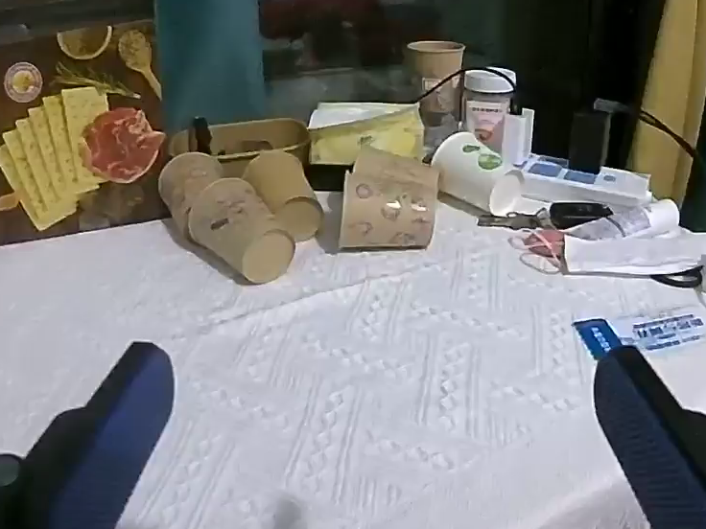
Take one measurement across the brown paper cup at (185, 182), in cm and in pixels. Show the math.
Real span ~ 6.6 cm
Edges: (168, 207), (205, 154)
Span in pixels = sqrt((205 - 168)**2 + (207 - 154)**2) = 65 px
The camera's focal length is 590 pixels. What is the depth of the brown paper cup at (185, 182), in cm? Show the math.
Depth = focal length * real span / span in pixels = 590 * 6.6 / 65 = 59.9 cm
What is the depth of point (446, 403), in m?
0.359
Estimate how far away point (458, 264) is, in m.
0.523
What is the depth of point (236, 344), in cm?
41.6
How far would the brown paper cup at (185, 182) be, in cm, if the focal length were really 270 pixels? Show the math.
Depth = focal length * real span / span in pixels = 270 * 6.6 / 65 = 27.4 cm
